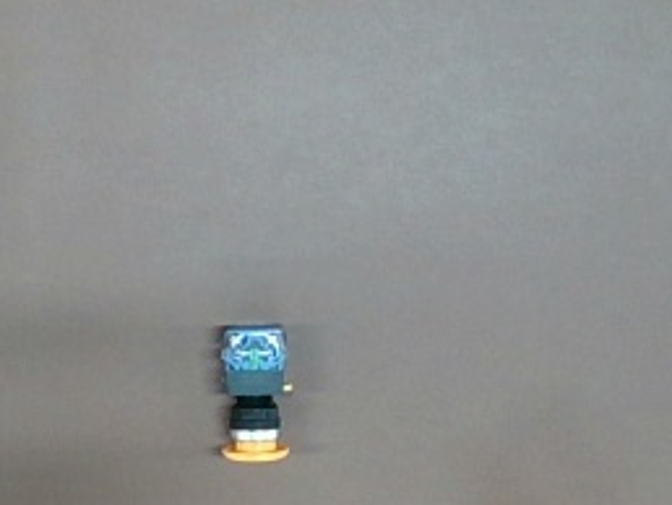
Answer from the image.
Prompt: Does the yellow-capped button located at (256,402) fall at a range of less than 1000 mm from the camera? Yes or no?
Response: Yes

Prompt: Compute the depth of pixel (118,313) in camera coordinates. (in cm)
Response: 58 cm

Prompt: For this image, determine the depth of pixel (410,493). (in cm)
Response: 60 cm

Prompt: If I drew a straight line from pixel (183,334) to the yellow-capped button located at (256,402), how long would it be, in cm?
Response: 6 cm

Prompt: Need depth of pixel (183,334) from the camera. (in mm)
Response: 584 mm

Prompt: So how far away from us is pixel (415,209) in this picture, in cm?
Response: 60 cm

